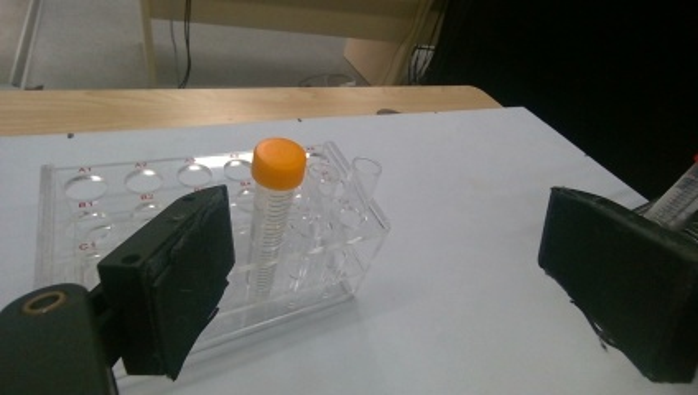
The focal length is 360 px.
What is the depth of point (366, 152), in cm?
37.3
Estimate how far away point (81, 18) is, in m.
1.82
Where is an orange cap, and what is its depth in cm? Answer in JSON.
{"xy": [280, 153], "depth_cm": 13.8}
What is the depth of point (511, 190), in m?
0.39
